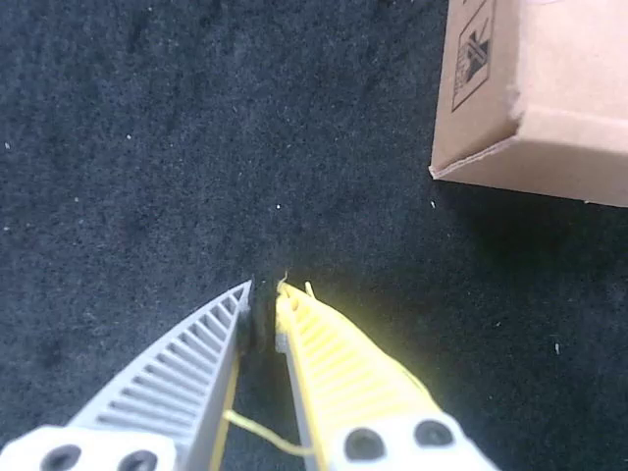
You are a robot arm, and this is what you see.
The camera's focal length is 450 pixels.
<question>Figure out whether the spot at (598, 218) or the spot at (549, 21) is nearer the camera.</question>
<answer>spot at (549, 21)</answer>
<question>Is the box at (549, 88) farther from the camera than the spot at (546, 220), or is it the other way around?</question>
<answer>spot at (546, 220)</answer>
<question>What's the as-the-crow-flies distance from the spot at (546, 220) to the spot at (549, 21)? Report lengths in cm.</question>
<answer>7</answer>
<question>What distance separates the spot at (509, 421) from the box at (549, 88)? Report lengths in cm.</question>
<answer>10</answer>
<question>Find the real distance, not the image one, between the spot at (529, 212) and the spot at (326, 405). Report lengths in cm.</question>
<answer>9</answer>
